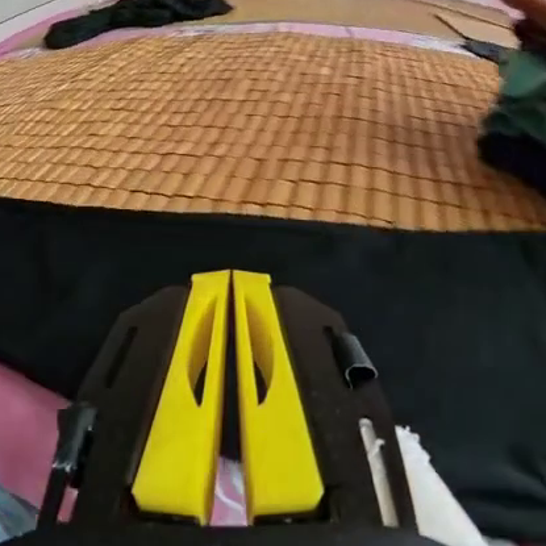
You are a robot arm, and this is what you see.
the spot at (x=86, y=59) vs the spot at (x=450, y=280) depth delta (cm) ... 47.6
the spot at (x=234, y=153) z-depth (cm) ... 43.1
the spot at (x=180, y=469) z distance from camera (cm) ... 6.1
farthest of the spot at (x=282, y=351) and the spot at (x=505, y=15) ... spot at (x=505, y=15)
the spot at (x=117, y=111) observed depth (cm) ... 52.9
